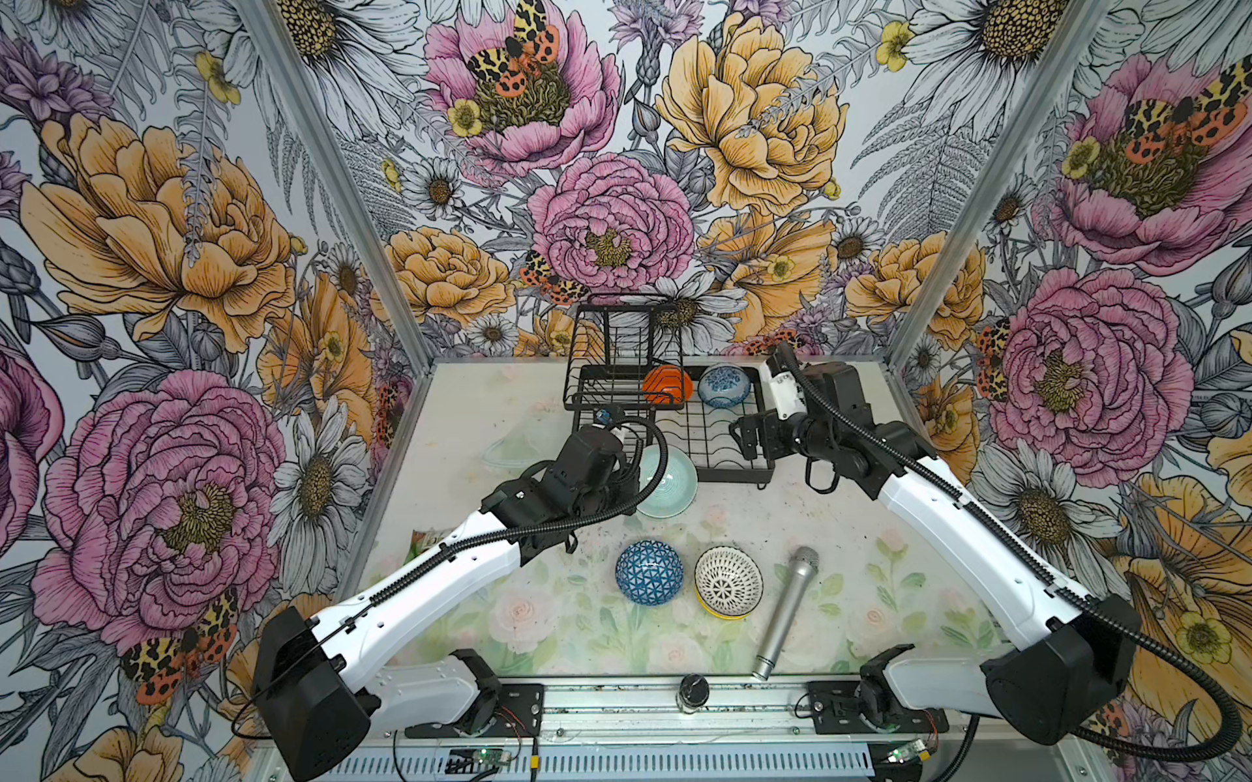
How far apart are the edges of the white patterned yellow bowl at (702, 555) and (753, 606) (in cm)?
11.3
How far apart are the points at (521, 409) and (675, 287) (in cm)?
45.3
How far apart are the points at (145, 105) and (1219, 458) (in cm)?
131.1
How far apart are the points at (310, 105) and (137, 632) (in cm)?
78.4
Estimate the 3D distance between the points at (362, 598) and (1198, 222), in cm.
101.6
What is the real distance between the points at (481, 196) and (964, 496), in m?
0.93
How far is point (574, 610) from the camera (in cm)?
85.4
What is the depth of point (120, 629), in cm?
54.2
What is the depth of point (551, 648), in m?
0.82
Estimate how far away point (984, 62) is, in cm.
79.3
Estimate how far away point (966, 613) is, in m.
0.85
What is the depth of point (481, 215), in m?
0.99
